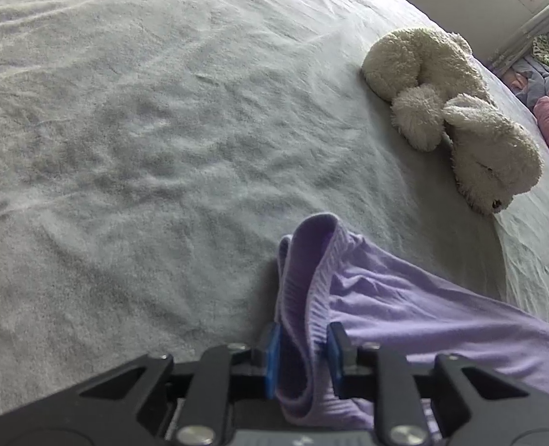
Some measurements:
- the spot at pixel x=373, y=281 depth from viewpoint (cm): 22
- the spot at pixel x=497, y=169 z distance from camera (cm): 35
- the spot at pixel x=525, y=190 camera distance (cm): 37
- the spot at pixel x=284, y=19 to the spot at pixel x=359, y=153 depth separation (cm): 12
